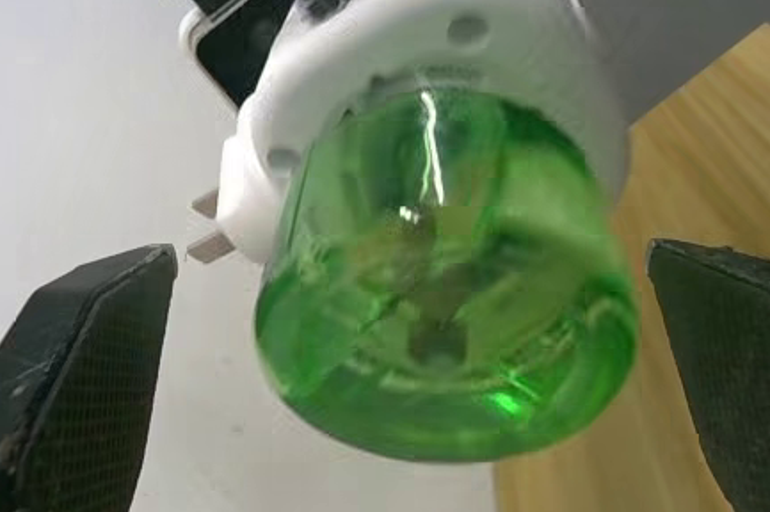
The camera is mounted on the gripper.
In reality, the green liquid bottle @ (447,308) is 4.7 cm wide.
